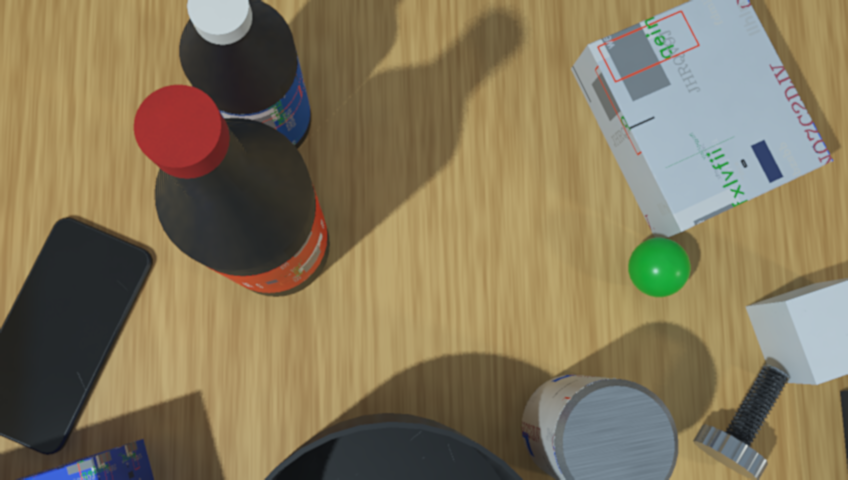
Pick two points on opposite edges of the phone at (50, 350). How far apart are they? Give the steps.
Physical span ≈ 15.2 cm
Edges: (8, 438), (107, 233)
Apparent span = √((107 − 8)² + (438 − 233)²) = 228 px
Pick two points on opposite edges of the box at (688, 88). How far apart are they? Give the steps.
Physical span ≈ 14.4 cm
Edges: (654, 17), (744, 201)
Apparent span = √((744 − 654)² + (201 − 17)²) = 205 px
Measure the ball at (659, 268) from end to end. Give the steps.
Physical span ≈ 4.2 cm
Edges: (637, 246), (680, 289)
Apparent span = √((680 − 637)² + (289 − 246)²) = 61 px
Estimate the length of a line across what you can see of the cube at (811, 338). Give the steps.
Physical span ≈ 6.3 cm
Edges: (795, 290), (825, 380)
Apparent span = √((825 − 795)² + (380 − 290)²) = 95 px
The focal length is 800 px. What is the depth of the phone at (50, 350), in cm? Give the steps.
Distance = focal length × physical span / apparent span = 800 × 15.2 / 228 = 53.3 cm
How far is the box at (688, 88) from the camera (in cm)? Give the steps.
Distance = focal length × physical span / apparent span = 800 × 14.4 / 205 = 56.2 cm
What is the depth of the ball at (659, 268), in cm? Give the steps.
Distance = focal length × physical span / apparent span = 800 × 4.2 / 61 = 55.1 cm
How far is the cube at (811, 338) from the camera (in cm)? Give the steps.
Distance = focal length × physical span / apparent span = 800 × 6.3 / 95 = 53.1 cm
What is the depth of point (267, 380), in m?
0.562
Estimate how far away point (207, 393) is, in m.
0.558
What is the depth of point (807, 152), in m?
0.560
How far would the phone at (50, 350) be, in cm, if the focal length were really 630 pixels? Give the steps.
Distance = focal length × physical span / apparent span = 630 × 15.2 / 228 = 42.0 cm
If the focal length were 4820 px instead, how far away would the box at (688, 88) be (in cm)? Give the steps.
Distance = focal length × physical span / apparent span = 4820 × 14.4 / 205 = 338.6 cm
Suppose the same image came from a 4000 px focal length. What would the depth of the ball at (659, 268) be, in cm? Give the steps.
Distance = focal length × physical span / apparent span = 4000 × 4.2 / 61 = 275.4 cm
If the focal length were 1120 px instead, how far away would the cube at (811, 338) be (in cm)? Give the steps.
Distance = focal length × physical span / apparent span = 1120 × 6.3 / 95 = 74.3 cm
